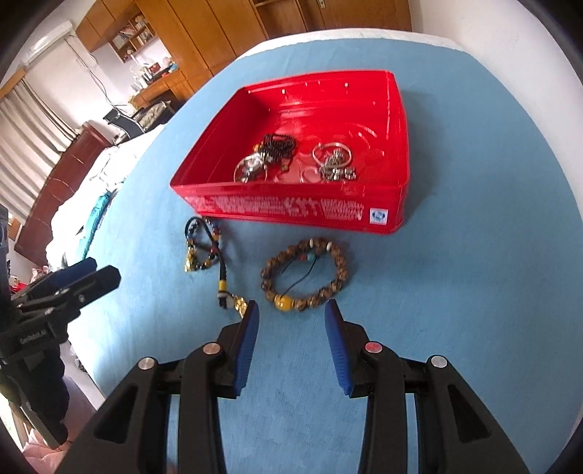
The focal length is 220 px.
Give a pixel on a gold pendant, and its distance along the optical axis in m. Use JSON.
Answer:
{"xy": [204, 252], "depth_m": 0.246}

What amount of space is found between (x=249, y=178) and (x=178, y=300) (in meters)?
0.168

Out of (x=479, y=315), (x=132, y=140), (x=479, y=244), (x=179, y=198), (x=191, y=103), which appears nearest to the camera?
(x=479, y=315)

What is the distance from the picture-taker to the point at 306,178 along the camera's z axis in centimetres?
25.0

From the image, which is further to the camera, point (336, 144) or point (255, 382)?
point (336, 144)

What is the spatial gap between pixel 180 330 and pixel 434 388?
0.773ft

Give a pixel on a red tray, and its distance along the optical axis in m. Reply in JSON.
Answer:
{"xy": [284, 207], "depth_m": 0.200}

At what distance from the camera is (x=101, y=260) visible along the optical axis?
32.8 cm

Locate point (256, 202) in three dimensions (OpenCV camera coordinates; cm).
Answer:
(-3.4, -4.3, 20.3)

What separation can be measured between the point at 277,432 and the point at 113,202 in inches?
23.07

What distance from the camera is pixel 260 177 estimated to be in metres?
0.264

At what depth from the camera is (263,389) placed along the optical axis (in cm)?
16.4

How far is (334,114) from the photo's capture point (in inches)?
11.47

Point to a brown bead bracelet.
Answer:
[306,274]

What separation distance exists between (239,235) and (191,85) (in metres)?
2.704

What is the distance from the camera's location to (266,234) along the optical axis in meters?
0.232

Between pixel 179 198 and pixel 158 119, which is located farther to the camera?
pixel 158 119

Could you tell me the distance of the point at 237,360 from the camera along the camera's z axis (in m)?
0.070

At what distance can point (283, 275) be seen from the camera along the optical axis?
0.677ft

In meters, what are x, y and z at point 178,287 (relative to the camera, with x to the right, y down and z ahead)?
(-0.134, 0.046, 0.236)
